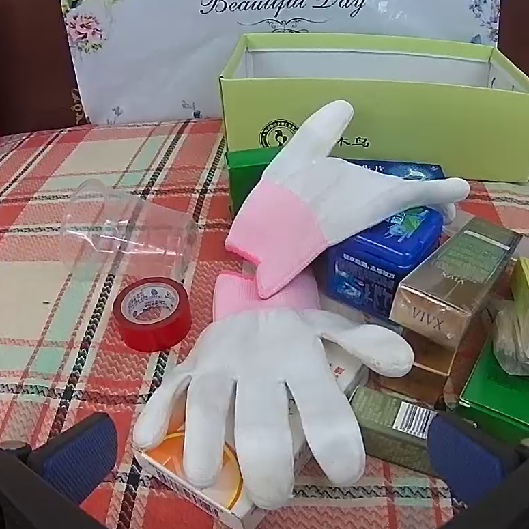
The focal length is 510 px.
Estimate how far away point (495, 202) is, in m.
0.401
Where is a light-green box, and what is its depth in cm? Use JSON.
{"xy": [457, 106], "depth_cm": 37.5}
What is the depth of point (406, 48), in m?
0.485
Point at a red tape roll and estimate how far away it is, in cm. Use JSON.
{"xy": [150, 310], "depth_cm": 29.5}
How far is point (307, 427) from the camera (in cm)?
21.4
